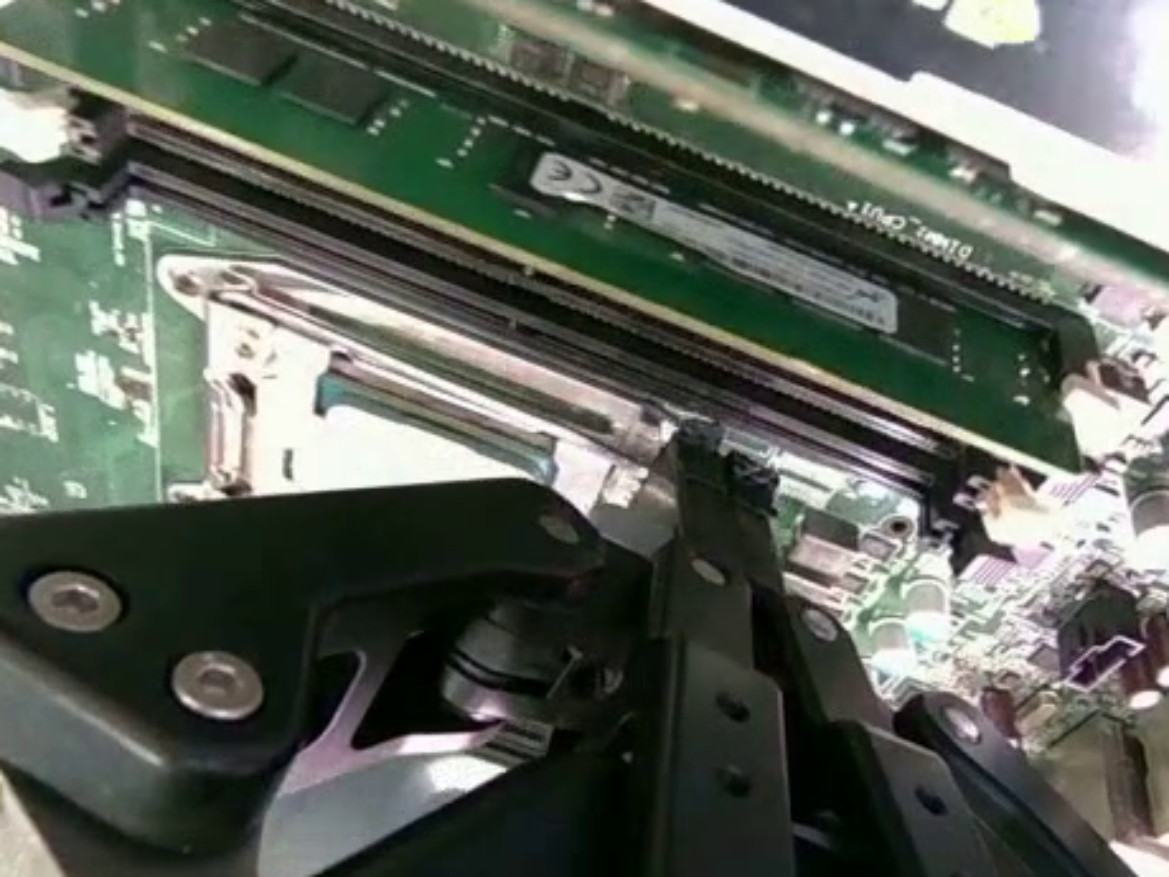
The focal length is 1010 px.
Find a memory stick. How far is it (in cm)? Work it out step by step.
Position in the image: (654, 214)
Opposite edges: (108, 10), (1061, 399)
Size in pixels = √((1061 − 108)² + (399 − 10)²) = 1029 px
Physical size ≈ 12.3 cm
Distance from the camera = focal length × physical size / size in pixels = 1010 × 12.3 / 1029 = 12.1 cm
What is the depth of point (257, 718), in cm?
7.1
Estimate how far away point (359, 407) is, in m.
0.167
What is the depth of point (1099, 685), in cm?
19.4
